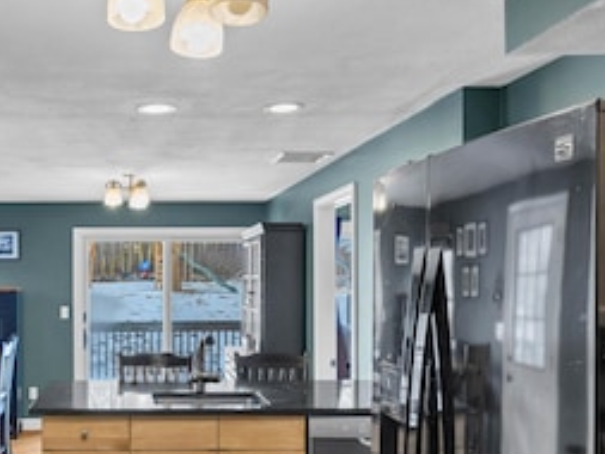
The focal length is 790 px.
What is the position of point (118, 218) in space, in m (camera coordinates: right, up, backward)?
(-1.82, 0.08, -7.65)

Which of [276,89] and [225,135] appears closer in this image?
[276,89]

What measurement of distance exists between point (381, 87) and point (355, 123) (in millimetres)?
706

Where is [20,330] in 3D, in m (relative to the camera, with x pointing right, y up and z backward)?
(-2.72, -1.00, -7.29)

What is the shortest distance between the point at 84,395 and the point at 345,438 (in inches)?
46.8

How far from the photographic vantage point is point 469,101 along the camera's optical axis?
11.9ft

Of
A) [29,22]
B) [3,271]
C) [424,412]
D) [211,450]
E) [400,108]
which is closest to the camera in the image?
[424,412]

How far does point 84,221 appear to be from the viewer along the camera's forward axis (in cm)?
754

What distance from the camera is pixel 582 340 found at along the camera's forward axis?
4.51 ft

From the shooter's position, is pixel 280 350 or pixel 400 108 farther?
pixel 280 350

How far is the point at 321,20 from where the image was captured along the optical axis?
8.62 ft

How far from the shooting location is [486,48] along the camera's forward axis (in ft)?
9.82

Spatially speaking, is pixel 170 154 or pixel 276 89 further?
pixel 170 154

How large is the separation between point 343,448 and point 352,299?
5.24ft

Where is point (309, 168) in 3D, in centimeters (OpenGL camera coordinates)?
(2, 41, -581)

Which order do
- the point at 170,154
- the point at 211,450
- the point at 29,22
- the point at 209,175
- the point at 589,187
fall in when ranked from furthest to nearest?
the point at 209,175 > the point at 170,154 > the point at 211,450 > the point at 29,22 > the point at 589,187

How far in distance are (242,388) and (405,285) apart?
7.06 feet

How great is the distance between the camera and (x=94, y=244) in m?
7.64

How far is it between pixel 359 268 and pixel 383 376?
2.73m

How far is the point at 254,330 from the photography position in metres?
6.48

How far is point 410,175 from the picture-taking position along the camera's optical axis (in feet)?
6.36

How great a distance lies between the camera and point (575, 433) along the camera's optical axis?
1.38m

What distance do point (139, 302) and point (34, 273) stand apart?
1.08 m
